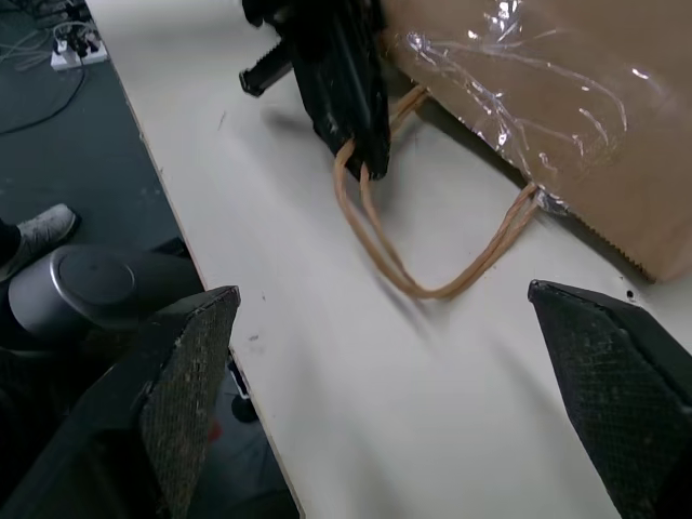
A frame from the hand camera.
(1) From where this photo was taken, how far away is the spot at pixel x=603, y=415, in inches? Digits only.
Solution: 2.9
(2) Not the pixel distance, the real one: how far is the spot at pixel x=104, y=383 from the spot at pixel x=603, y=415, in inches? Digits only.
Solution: 3.2
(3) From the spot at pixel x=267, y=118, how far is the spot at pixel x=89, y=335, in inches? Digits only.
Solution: 9.6
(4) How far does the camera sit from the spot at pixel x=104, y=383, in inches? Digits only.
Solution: 2.5
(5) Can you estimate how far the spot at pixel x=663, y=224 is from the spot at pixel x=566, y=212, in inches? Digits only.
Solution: 1.5
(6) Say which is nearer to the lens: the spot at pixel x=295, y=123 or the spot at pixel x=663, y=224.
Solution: spot at pixel x=663, y=224
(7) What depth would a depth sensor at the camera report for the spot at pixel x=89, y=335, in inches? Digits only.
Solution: 13.7
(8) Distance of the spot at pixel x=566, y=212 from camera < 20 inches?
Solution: yes
